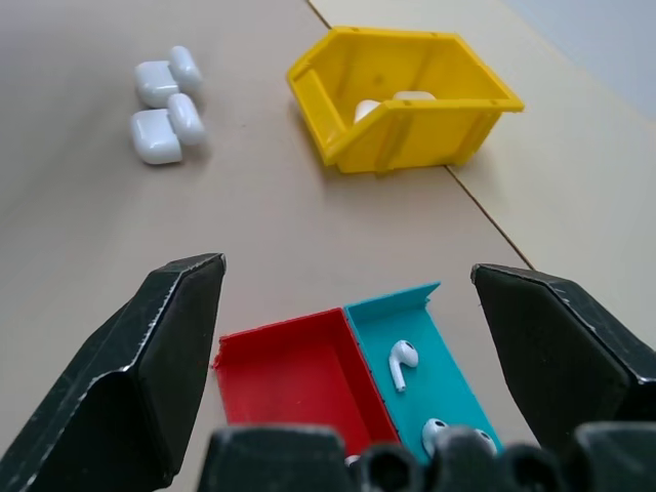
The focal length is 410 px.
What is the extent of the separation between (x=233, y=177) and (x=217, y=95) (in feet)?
0.352

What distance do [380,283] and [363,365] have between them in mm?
76

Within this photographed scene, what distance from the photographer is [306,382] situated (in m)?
0.222

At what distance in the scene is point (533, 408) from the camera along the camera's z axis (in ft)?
0.249

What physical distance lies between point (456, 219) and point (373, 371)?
0.166 metres

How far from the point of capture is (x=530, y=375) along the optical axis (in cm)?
7.7

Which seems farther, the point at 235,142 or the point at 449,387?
the point at 235,142

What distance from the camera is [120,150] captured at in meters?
0.303

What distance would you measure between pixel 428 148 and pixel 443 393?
20.5 centimetres

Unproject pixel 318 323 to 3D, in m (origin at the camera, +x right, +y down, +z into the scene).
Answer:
(-0.003, 0.043, 0.224)

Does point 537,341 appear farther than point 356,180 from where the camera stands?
No

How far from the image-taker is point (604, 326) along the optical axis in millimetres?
63

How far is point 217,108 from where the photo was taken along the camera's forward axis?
1.178 feet

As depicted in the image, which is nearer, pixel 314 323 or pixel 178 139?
pixel 314 323

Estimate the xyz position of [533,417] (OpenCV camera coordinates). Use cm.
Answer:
(4.0, 3.3, 7.6)

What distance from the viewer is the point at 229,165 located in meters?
0.318

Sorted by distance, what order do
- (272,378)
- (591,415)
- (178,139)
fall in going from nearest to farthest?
1. (591,415)
2. (272,378)
3. (178,139)

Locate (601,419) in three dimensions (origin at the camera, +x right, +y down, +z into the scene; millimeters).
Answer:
(42, 26, 60)

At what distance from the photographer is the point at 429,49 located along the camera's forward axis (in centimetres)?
39.0

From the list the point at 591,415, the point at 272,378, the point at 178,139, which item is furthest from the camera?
the point at 178,139

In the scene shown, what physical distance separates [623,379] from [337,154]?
0.267 m

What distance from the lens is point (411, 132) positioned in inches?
12.59

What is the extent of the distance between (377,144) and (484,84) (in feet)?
0.430
